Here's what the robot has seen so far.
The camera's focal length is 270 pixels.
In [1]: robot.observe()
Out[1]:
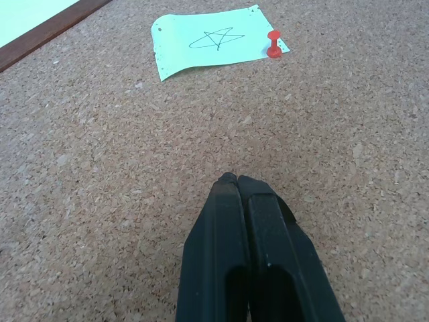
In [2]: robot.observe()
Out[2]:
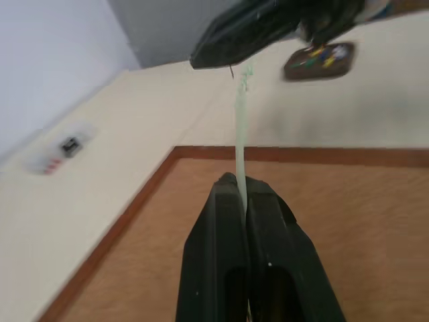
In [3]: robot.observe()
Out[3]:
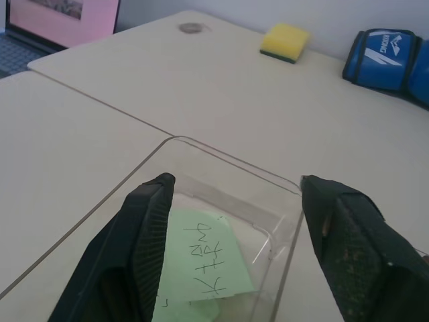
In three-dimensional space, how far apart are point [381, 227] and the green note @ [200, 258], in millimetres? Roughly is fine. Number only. 153
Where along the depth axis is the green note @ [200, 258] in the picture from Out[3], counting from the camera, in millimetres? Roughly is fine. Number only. 196
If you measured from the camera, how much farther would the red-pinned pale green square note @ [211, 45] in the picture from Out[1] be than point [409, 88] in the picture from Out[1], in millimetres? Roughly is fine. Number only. 24
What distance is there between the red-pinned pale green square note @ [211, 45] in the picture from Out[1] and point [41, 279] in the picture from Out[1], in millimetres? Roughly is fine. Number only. 140
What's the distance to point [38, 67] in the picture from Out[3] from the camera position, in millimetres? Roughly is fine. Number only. 364
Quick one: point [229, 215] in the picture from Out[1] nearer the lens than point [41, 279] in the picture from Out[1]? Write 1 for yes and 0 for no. 1
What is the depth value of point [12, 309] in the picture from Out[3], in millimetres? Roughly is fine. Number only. 153
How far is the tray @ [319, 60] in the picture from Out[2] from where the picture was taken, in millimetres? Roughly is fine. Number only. 349
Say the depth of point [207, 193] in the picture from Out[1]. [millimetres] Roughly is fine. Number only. 107
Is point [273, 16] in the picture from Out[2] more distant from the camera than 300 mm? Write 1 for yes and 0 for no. 0
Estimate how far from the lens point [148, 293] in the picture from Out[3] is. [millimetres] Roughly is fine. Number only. 69
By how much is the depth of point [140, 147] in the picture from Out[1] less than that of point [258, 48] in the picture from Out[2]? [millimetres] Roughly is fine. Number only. 29
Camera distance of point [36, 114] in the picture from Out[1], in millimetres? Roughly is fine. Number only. 134
